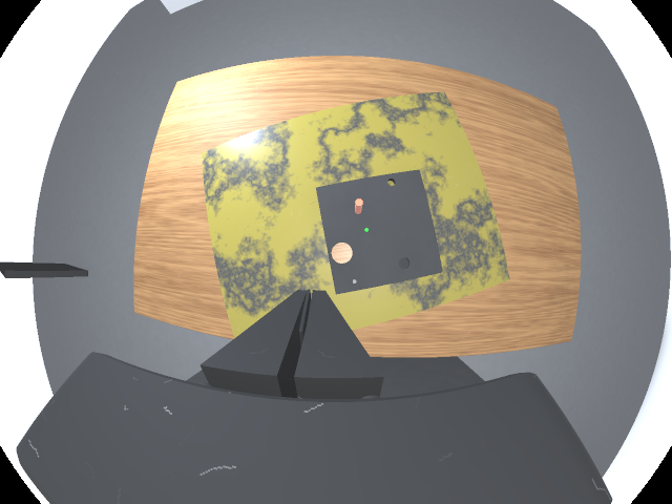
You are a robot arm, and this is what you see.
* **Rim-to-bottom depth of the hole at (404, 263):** 8 mm
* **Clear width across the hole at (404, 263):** 19 mm
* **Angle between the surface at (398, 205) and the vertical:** 90°
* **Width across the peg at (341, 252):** 31 mm
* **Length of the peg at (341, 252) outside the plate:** 37 mm
